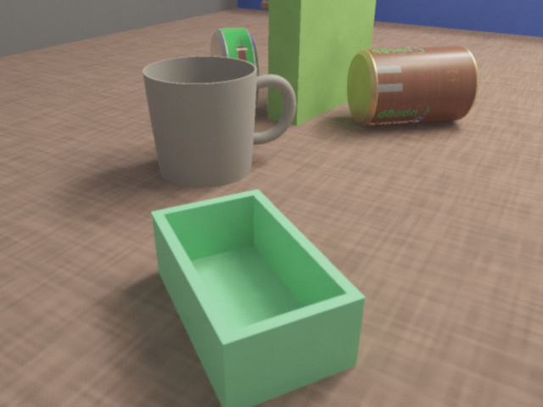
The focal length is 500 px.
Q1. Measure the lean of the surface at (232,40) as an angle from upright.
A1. About 58°

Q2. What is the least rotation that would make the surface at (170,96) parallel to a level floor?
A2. About 88°

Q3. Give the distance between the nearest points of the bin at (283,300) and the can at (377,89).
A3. About 215 mm

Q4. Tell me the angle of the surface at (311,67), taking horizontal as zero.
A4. About 90°

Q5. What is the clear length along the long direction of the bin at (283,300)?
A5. About 98 mm

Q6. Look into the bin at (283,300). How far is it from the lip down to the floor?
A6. About 34 mm

